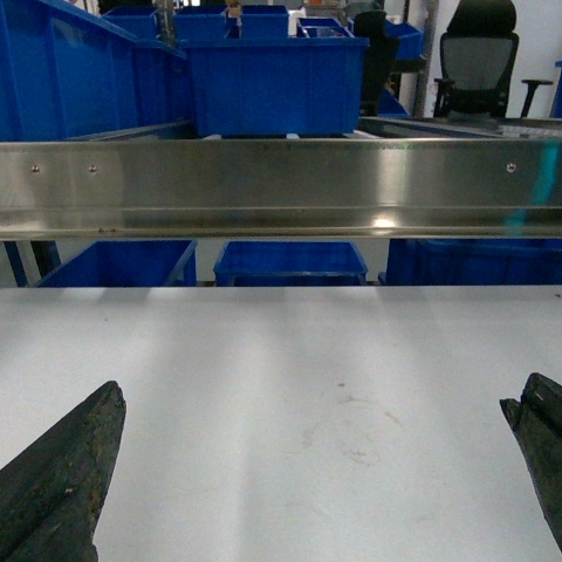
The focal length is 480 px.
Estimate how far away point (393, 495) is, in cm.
31.9
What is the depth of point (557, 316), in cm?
51.2
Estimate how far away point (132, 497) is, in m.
0.317
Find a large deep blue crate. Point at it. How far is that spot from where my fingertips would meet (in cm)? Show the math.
Where the fingertips would meet: pixel (324, 398), depth ≈ 10.0 cm
Large deep blue crate: pixel (256, 87), depth ≈ 90.3 cm
Forward = object depth - fingertip depth = 90.3 - 10.0 = 80.3 cm
Right of the fingertips ≈ -5.9 cm
Down from the fingertips ≈ -41.2 cm
Straight-line distance = √(forward² + right² + down²) = √(80.3² + (-5.9)² + (-41.2)²) = 90.4 cm
